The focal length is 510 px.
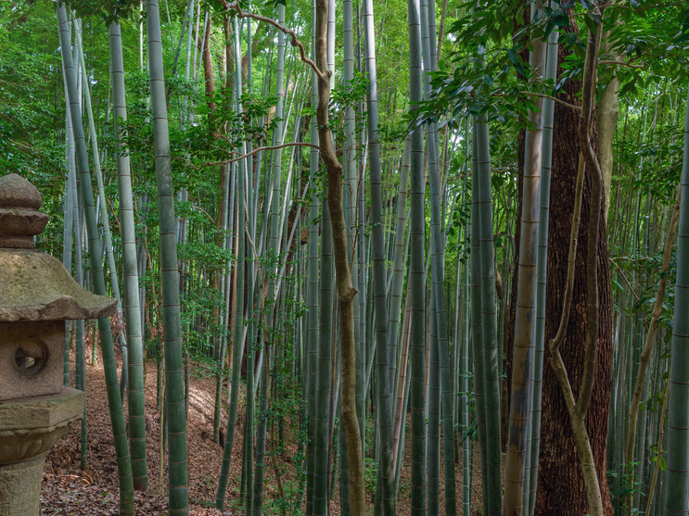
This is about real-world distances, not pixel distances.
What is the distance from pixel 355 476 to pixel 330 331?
34.4 inches

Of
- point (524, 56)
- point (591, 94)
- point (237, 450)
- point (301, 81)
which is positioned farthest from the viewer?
point (237, 450)

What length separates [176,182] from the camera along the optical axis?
4.91m

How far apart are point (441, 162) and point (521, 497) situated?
397 centimetres

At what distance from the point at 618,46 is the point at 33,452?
250 cm

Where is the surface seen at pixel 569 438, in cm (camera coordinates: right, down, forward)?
(136, 110, 318)

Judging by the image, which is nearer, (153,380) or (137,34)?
(137,34)

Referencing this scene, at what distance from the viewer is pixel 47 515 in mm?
3231

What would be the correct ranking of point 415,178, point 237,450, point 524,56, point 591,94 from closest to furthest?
point 591,94 → point 415,178 → point 524,56 → point 237,450

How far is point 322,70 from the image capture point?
2.67 m

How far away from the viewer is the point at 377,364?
10.2 feet

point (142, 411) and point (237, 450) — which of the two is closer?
point (142, 411)

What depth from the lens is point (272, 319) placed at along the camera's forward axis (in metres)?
5.67

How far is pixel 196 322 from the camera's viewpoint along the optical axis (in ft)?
27.9

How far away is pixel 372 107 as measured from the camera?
9.81 feet

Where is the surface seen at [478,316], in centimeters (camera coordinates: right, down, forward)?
(71, 31, 277)

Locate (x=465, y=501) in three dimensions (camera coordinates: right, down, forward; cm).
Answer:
(108, 218, 464)

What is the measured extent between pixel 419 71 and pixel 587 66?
1180mm

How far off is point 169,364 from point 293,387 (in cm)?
372

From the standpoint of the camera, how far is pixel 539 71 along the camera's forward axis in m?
2.21

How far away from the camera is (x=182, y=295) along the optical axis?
6042mm

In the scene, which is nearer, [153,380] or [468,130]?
[468,130]

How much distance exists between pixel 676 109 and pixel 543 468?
3.74 metres
